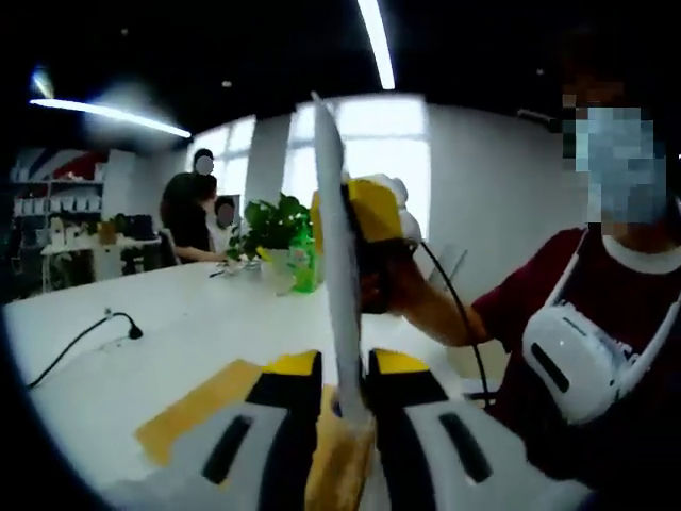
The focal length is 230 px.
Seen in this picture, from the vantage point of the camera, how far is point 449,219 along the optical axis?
2189 millimetres

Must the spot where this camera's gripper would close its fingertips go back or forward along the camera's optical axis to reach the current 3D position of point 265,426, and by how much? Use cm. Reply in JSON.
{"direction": "back", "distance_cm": 7.5}

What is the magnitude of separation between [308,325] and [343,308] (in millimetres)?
428

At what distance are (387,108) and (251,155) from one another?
200.3 cm

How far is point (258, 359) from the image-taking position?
0.334 m

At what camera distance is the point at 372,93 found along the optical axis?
2.302 meters

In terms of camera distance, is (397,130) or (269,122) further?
(269,122)

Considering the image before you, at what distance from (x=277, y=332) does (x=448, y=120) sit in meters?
2.731

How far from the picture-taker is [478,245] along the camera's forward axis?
6.939 feet

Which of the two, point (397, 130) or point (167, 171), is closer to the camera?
point (397, 130)

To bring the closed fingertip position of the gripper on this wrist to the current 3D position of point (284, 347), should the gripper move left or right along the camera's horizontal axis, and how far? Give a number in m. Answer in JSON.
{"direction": "left", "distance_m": 0.117}

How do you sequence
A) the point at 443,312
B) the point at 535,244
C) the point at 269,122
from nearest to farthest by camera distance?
1. the point at 443,312
2. the point at 535,244
3. the point at 269,122

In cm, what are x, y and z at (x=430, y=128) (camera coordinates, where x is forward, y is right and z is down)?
(216.0, 96.4, -144.6)

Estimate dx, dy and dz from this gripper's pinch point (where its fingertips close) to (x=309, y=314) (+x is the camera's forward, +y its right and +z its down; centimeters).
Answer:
(44.7, -9.8, 11.2)

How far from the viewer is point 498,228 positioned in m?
2.026

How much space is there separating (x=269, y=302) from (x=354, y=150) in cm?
228.5

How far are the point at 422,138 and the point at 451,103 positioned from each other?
67.4cm

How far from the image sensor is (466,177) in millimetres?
2092

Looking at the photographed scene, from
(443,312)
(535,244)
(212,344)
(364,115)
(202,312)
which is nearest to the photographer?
(443,312)

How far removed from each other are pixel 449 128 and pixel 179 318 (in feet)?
9.250

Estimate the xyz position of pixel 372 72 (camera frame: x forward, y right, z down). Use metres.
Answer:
(2.100, 0.323, -2.252)

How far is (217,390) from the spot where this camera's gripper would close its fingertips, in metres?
0.212

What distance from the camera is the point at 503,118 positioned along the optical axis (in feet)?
6.067

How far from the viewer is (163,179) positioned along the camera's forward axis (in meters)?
3.590

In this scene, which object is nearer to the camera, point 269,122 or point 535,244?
point 535,244

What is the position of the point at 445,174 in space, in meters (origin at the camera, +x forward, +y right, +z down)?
(2.162, 1.073, -0.865)

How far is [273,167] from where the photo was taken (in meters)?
2.732
